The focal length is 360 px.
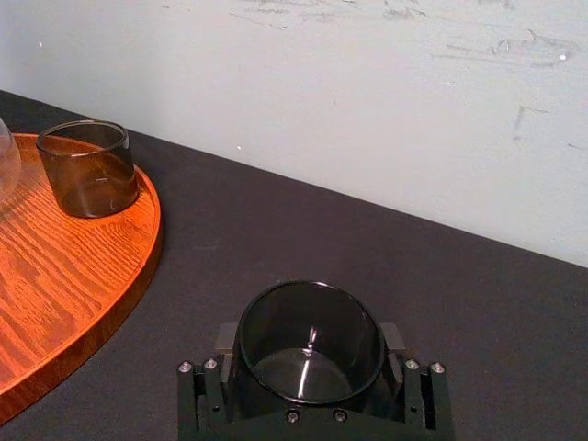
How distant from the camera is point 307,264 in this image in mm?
284

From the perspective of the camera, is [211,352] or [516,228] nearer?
[211,352]

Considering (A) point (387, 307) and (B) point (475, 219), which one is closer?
(A) point (387, 307)

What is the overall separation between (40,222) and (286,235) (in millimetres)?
200

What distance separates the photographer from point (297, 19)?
31.5cm

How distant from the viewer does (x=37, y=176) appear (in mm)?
344

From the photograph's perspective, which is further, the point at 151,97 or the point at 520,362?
the point at 151,97

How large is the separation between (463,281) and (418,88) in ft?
0.536

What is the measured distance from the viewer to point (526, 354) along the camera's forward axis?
23.3 centimetres

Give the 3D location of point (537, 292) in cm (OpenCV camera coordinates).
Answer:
(18.9, 5.2, 28.0)

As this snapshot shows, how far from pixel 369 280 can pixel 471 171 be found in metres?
0.141

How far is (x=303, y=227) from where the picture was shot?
0.322 m

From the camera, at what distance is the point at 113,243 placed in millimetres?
278

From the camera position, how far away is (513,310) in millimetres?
263

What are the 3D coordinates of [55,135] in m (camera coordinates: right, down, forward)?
(-0.197, -0.074, 0.294)

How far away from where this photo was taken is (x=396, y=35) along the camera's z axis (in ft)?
0.953

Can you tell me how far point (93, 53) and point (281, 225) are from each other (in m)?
0.326
